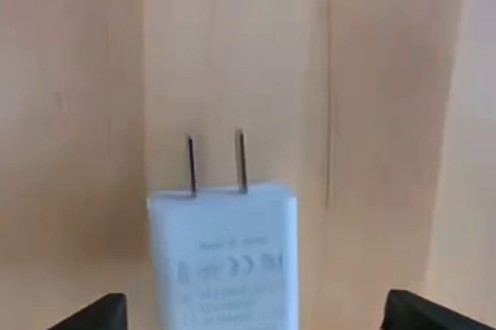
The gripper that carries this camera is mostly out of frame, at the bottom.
the white plug block forward separation from the jaw tips along the tool axis: 0.011 m.
TCP lateral offset to the white plug block: 0.010 m left.
